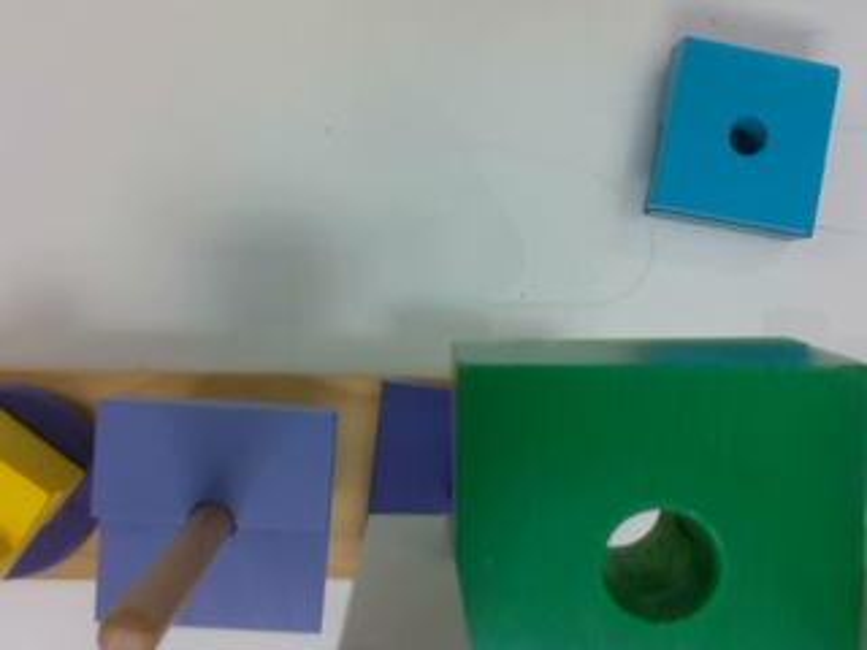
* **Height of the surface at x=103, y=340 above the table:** 0.0 inches.
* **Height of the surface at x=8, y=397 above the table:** 1.6 inches.
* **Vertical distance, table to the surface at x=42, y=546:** 1.6 inches.
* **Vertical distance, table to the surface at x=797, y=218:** 0.9 inches.
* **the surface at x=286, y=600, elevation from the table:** 3.2 inches.
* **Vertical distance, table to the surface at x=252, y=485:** 3.5 inches.
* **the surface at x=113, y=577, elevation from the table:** 3.4 inches.
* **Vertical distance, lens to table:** 14.6 inches.
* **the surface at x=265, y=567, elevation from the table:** 3.3 inches.
